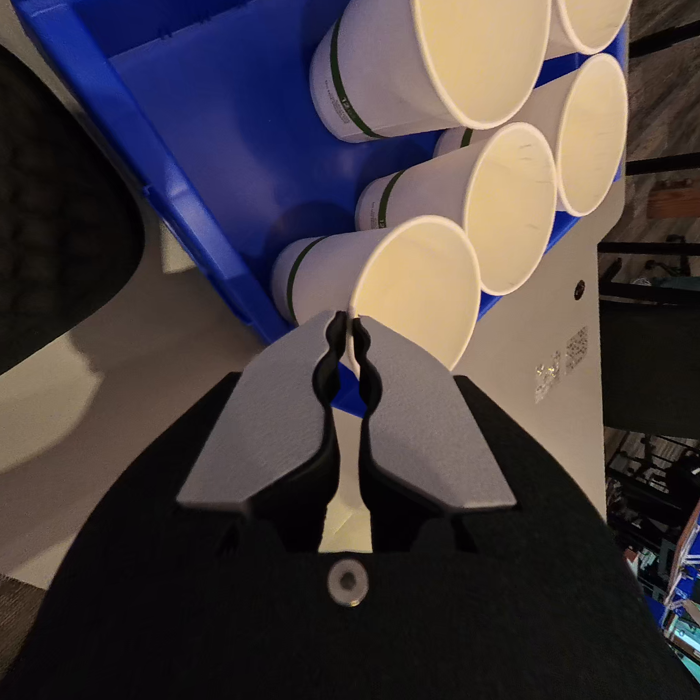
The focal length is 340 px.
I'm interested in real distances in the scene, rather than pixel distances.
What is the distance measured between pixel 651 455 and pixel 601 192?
494.2 centimetres

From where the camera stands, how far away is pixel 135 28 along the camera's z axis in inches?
5.86

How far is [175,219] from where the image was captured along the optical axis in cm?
15.3

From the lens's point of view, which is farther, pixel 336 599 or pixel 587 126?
pixel 587 126

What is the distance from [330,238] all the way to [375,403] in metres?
0.117

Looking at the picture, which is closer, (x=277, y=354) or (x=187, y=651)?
(x=187, y=651)

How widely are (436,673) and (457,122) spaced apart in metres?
0.185

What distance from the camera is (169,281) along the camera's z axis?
203mm

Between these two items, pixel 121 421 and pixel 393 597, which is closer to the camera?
pixel 393 597

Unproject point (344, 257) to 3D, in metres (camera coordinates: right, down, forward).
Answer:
(-0.003, -0.041, 0.149)

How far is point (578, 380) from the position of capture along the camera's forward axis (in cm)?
69.6

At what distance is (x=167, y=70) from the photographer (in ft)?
0.564

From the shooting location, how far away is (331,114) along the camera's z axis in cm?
20.7

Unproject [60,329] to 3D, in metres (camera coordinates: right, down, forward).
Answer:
(-0.144, -0.011, 0.169)

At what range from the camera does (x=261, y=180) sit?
0.694 ft

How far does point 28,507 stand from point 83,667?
221mm

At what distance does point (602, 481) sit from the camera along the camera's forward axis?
1.007 m

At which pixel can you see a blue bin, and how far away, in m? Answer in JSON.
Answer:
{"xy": [208, 93], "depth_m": 0.184}
